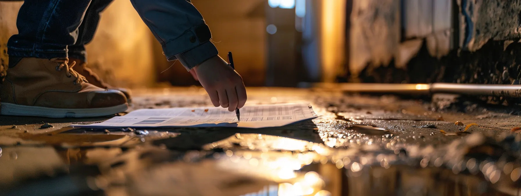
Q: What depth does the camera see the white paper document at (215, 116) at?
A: 67.8 centimetres
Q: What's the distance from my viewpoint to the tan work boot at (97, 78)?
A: 87.8 centimetres
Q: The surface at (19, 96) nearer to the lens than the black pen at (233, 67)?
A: no
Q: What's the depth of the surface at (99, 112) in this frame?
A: 73.4 centimetres
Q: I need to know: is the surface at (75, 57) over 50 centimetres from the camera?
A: yes
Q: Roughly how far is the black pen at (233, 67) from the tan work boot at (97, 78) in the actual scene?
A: 46.8 centimetres
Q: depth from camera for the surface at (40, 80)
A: 71.8 centimetres
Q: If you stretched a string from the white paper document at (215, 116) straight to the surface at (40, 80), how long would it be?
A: 37.0 centimetres
